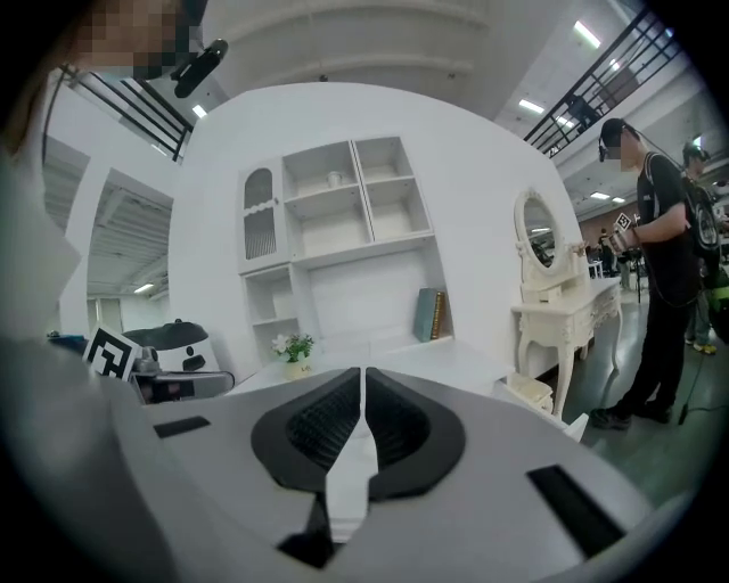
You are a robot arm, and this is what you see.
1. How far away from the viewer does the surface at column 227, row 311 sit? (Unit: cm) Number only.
98.6
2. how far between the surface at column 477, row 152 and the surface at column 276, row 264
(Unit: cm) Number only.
165.0
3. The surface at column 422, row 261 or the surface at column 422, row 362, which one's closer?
surface at column 422, row 362
